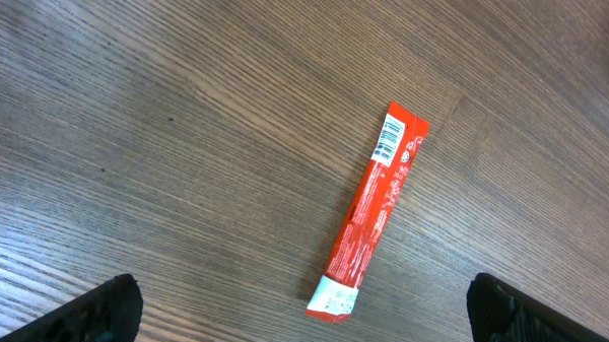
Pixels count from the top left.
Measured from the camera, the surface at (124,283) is 9 centimetres away.
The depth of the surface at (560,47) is 26 centimetres.
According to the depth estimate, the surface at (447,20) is 23 centimetres from the camera.
